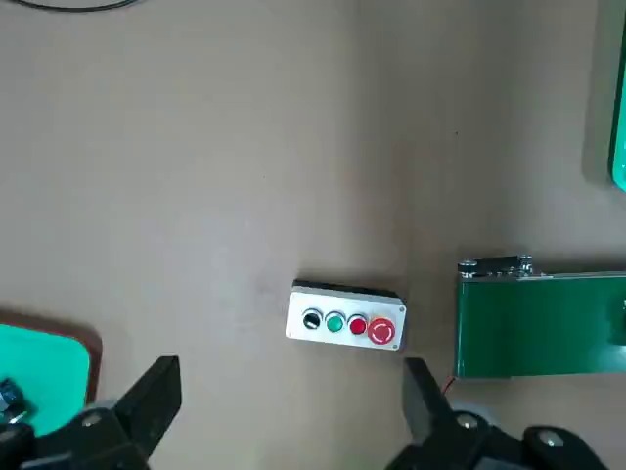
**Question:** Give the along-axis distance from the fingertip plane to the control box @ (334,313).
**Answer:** 0.38 meters

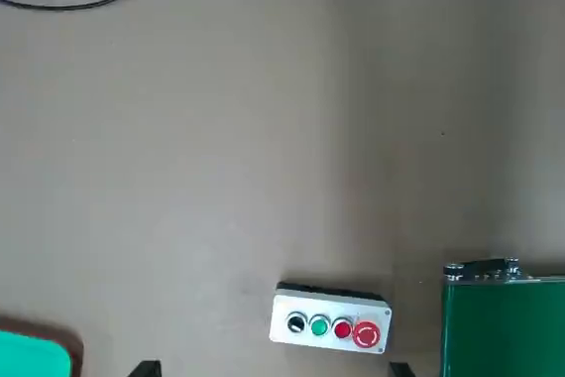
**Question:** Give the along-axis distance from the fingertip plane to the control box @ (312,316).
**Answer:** 0.38 meters

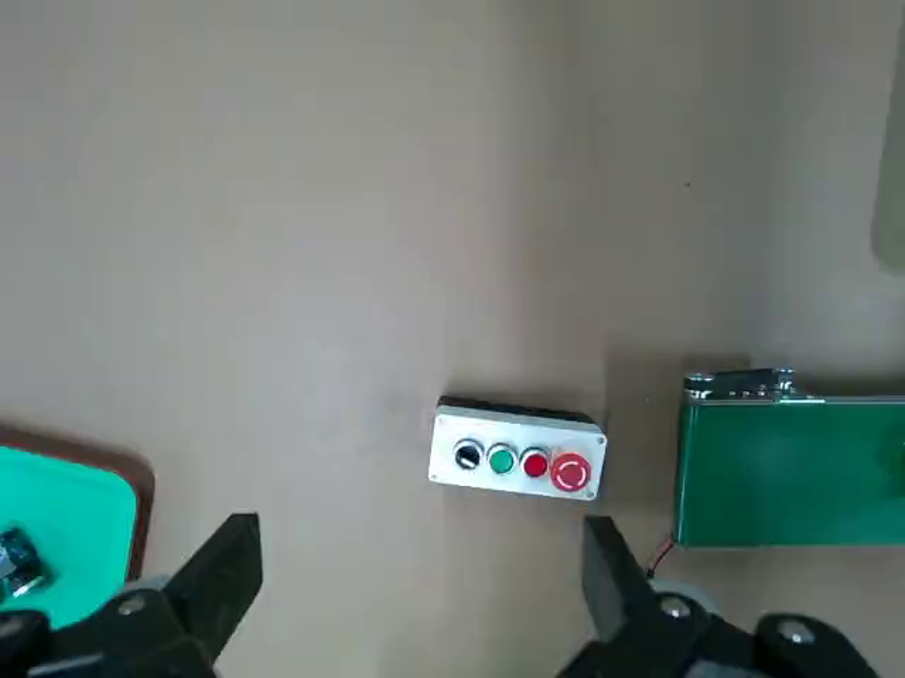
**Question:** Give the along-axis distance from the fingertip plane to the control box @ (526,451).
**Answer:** 0.37 meters

